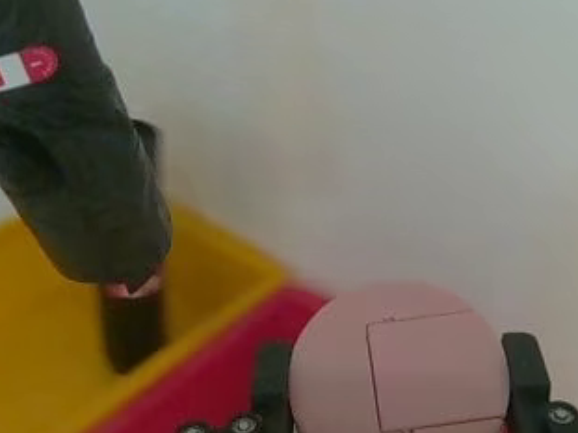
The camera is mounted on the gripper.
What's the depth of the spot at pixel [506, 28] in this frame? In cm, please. 31.0
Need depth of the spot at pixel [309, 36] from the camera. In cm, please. 39.0
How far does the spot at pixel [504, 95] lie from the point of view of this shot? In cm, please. 32.5
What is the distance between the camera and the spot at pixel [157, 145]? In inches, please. 16.1
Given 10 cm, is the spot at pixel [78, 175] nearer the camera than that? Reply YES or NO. NO.
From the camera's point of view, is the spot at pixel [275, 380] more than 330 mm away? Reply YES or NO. NO.
